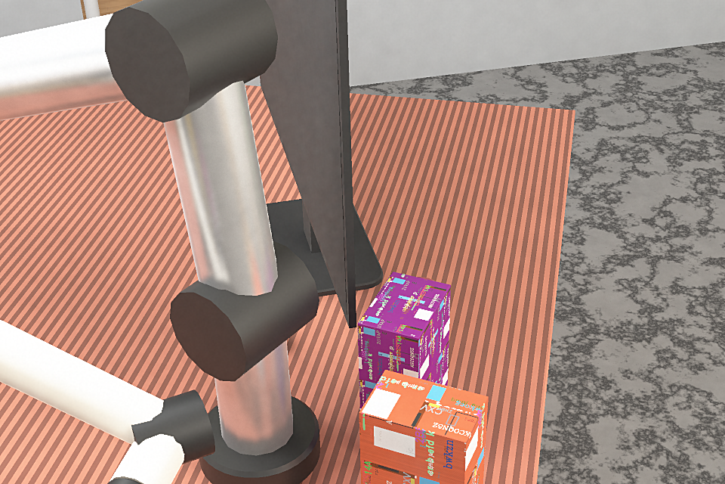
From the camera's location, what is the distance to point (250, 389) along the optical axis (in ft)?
3.28

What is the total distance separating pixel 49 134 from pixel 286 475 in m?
0.86

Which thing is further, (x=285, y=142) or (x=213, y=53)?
(x=285, y=142)

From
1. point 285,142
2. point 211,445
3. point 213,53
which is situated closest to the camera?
point 213,53

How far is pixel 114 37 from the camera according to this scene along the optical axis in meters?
0.84

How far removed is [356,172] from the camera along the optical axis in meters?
1.57

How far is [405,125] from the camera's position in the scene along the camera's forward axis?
1688 mm

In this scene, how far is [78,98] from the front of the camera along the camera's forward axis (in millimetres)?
905

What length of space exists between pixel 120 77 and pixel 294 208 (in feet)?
2.06

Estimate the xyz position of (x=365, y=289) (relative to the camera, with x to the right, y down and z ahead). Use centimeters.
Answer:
(0.4, 5.9, 132.9)

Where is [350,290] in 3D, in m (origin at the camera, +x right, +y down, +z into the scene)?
(-0.013, 0.049, 1.085)

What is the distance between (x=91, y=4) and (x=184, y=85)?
4.747 feet

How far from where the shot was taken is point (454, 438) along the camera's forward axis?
34.78 inches

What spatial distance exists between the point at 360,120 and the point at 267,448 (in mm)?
771

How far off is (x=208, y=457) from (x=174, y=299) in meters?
0.18

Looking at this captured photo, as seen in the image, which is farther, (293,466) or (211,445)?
(293,466)

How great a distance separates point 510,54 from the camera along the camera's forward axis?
371.9cm

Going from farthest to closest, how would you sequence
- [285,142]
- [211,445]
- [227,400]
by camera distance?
[285,142] → [227,400] → [211,445]

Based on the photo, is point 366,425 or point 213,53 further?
point 366,425

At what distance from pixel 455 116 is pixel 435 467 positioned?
0.90 m

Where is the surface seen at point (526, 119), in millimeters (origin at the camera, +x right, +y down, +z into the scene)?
(259, -193, 1694)

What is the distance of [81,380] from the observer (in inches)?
34.38

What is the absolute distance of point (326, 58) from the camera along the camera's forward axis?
1.00 metres
